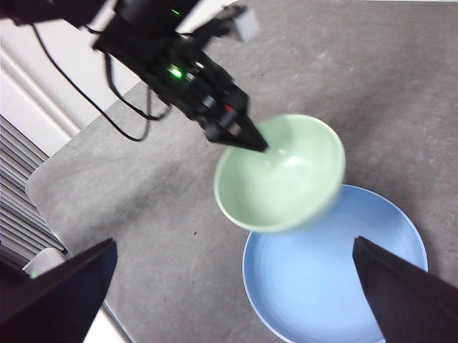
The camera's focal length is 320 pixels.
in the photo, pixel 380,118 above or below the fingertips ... Above.
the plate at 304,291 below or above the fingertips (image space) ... Below.
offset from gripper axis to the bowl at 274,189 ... Right: 4.8 cm / down: 9.2 cm.
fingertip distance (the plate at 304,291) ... 28.0 cm.
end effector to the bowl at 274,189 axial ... 25.4 cm.
